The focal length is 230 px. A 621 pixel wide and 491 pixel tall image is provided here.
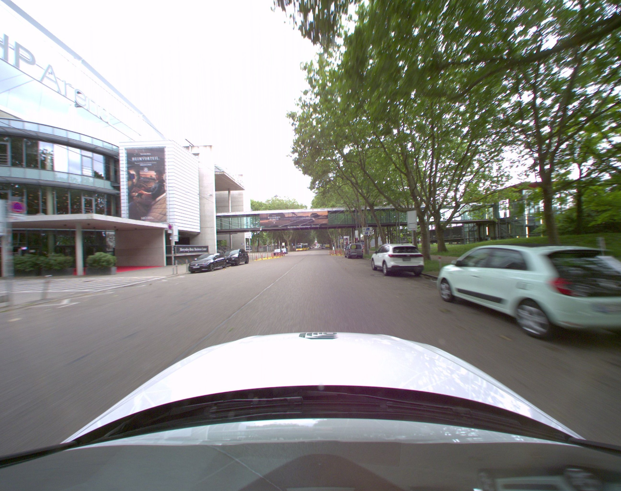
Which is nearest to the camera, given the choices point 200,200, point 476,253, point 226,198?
point 476,253

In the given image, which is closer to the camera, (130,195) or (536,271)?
(536,271)

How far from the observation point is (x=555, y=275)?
12.1ft

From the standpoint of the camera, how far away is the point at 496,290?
4599 mm

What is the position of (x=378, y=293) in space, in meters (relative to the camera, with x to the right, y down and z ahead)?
(2.03, 1.55, 7.43)

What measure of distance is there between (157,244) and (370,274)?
24.9m

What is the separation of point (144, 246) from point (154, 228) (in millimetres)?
2812

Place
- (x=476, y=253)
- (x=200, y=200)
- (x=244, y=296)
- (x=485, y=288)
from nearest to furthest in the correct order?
(x=485, y=288) < (x=476, y=253) < (x=244, y=296) < (x=200, y=200)

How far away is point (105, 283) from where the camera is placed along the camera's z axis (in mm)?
13926

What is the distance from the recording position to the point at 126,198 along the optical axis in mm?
27230

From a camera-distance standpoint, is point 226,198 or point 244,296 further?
point 226,198

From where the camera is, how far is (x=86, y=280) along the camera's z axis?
50.7 feet

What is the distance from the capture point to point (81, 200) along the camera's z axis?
81.6ft

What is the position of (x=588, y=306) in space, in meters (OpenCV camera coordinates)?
(4.09, 0.93, 3.47)

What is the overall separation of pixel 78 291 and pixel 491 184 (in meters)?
35.4

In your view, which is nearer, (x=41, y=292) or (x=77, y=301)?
(x=77, y=301)

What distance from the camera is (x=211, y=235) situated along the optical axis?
35288 mm

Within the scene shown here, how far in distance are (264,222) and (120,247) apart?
19.9 meters

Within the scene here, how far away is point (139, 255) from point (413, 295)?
97.4ft

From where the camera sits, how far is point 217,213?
4096cm

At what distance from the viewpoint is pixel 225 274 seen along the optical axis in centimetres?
1480

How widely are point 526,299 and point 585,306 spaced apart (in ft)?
2.18

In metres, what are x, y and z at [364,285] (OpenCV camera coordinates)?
(1.92, 1.59, 9.00)
